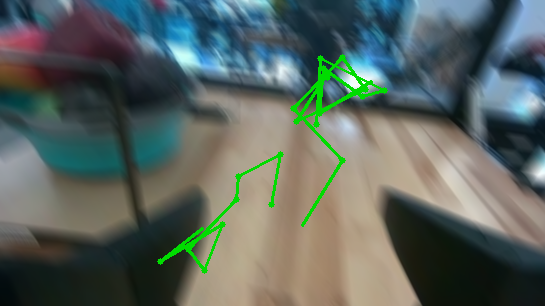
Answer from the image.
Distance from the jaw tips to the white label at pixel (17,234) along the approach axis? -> 8.6 cm
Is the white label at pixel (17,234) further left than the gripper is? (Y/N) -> Y
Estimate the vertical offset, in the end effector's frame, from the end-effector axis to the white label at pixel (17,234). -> down: 7.7 cm
